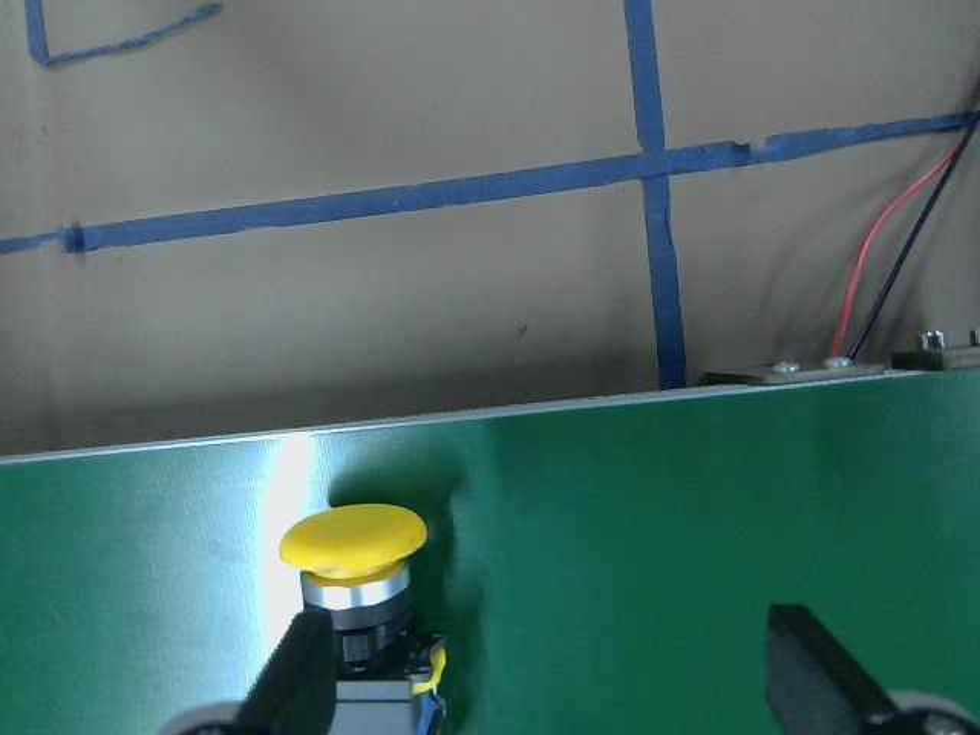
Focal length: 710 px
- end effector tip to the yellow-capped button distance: 6.3 centimeters
